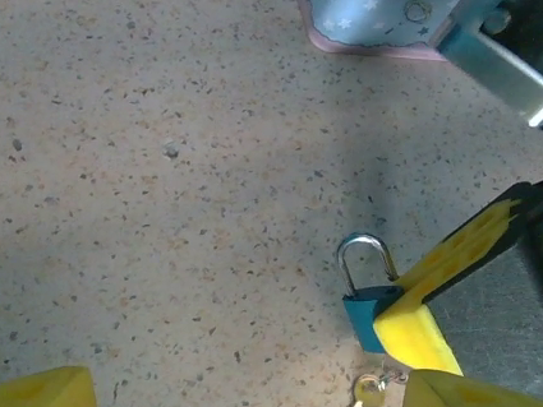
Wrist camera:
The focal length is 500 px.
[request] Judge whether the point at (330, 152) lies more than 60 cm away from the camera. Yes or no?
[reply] No.
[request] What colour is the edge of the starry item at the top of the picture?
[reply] Its edge is pink.
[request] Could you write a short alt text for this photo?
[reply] A robot's wrist view of a small open padlock and keys on a speckled surface.
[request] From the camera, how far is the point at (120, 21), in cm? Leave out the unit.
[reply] 24.2
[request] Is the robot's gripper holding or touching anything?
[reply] Yes, a yellow finger is touching a small padlock.
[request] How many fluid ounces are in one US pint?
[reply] 16 fluid ounces
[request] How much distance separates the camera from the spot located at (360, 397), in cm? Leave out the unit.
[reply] 20.8
